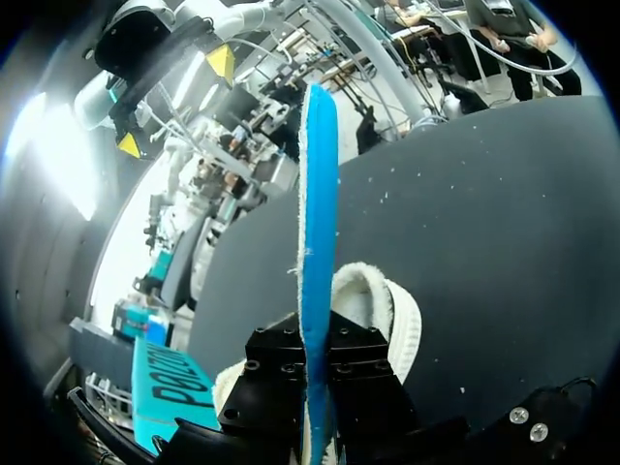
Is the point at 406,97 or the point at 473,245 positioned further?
the point at 406,97

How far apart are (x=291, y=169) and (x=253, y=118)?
772 mm

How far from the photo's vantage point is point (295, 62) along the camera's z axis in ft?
10.183

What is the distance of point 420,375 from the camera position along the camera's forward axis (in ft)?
0.360

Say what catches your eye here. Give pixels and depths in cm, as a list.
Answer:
- insole (318,241): 6.5 cm

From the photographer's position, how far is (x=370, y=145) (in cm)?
99.4

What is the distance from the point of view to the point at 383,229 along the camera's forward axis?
200 mm

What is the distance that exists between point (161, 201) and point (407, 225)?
1.436 m

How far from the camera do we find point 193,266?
1014 mm

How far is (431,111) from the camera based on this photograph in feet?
2.673

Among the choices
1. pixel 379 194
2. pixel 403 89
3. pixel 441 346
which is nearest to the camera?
pixel 441 346

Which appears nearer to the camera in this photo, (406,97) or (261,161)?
(406,97)

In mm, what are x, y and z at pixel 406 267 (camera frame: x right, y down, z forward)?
(78, 25, 164)

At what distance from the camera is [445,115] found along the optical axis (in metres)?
0.765

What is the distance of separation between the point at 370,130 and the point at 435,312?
1054 mm

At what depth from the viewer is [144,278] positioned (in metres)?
3.633

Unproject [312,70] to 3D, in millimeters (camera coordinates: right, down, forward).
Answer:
(-67, -3298, 3026)

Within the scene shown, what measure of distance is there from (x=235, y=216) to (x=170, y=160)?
2.035 metres
